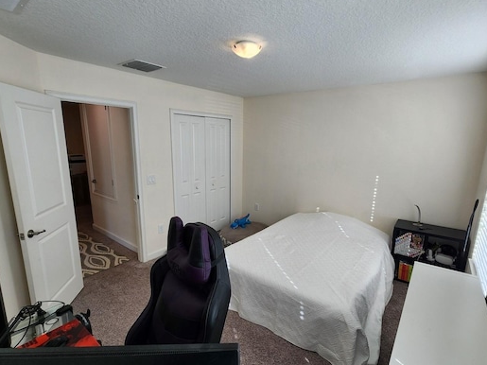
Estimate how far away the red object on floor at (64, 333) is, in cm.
108.6
